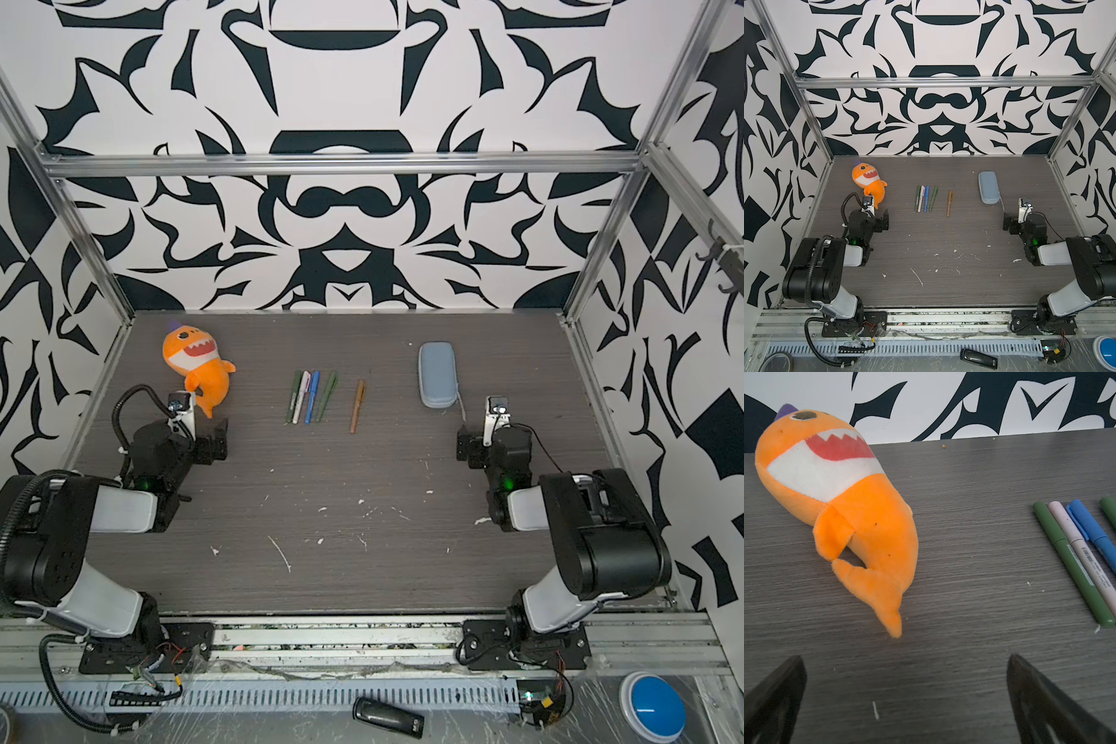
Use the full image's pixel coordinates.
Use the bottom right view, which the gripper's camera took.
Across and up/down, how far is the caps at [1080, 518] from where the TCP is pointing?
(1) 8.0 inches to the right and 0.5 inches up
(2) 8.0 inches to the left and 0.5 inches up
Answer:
1
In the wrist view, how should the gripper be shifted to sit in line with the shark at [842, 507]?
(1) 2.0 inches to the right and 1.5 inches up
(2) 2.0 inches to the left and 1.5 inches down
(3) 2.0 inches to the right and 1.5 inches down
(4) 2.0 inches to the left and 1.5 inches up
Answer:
4
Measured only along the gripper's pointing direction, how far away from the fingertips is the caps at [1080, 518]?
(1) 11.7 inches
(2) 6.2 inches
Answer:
2
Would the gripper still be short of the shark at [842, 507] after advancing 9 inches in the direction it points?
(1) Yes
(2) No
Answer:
2
